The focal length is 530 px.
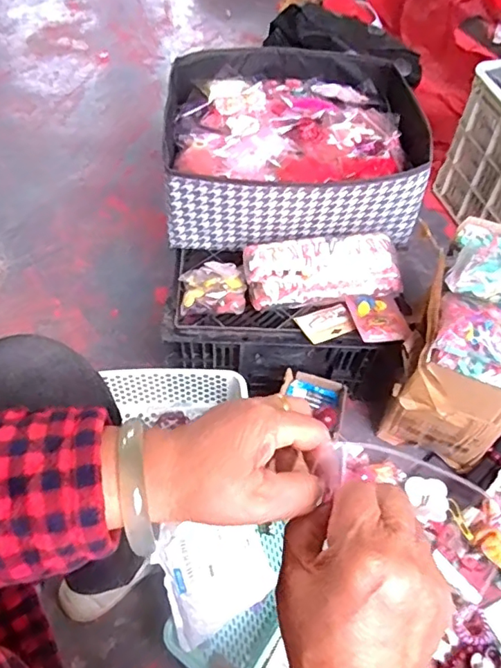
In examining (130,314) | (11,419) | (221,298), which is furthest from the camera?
(130,314)

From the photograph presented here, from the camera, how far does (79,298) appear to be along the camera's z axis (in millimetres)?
1089

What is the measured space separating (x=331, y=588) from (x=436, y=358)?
20.86 inches

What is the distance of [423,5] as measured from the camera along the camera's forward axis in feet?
5.31

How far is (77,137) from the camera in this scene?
138.8 centimetres

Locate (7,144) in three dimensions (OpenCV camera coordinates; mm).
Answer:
(-626, -489, 1351)

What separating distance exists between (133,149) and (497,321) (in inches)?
39.00

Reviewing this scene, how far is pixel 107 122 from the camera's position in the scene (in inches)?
57.54

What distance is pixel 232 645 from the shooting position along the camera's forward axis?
712 mm

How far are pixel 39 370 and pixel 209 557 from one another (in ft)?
1.30

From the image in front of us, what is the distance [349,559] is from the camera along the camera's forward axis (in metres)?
0.24

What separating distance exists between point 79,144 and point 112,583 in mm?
1103

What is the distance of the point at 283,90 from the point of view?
0.92m

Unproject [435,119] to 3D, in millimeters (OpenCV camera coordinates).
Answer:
(527, -610, 1497)

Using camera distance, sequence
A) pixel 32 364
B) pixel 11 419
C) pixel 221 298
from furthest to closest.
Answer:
1. pixel 221 298
2. pixel 32 364
3. pixel 11 419

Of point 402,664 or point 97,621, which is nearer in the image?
point 402,664

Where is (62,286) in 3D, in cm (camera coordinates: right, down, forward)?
(-39.3, -9.9, 109.8)

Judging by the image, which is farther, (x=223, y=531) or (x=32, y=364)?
(x=223, y=531)

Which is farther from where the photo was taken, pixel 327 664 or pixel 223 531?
pixel 223 531

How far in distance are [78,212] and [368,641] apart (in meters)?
1.17

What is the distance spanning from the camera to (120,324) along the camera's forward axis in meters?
1.05

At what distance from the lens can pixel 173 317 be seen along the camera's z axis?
817mm

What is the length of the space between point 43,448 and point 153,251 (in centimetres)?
90.5
